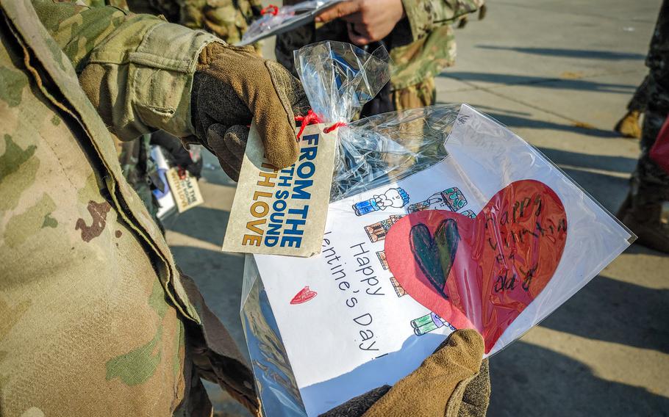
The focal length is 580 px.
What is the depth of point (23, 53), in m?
0.400
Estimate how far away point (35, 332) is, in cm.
40.3
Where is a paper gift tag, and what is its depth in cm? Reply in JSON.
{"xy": [283, 197], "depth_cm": 48.6}
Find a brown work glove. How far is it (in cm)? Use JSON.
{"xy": [243, 101], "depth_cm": 46.8}
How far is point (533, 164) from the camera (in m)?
0.482
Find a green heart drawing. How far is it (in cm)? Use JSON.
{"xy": [435, 251], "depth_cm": 49.0}
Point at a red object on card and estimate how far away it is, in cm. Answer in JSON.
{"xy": [481, 258], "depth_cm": 48.7}
